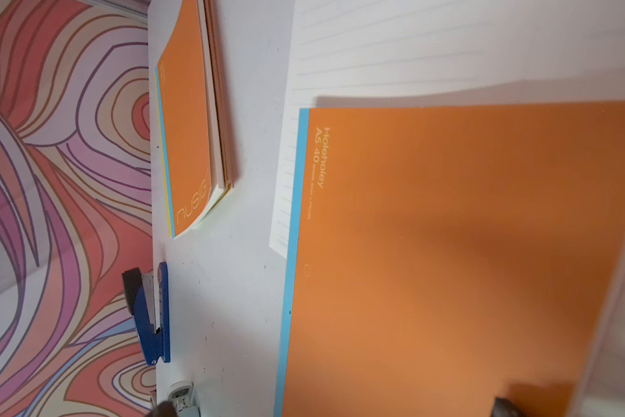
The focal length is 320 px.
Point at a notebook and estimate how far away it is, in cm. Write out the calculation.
Location: (196, 183)
Endpoints: (181, 3), (200, 221)
Size in the image = √((200 − 181)² + (221 − 3)²) = 219 px
Physical size ≈ 22.8 cm
Distance = focal length × physical size ÷ size in the image = 320 × 22.8 ÷ 219 = 33.3 cm
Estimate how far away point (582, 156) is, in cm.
8.6
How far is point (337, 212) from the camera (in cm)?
16.5
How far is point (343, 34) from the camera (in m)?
0.164
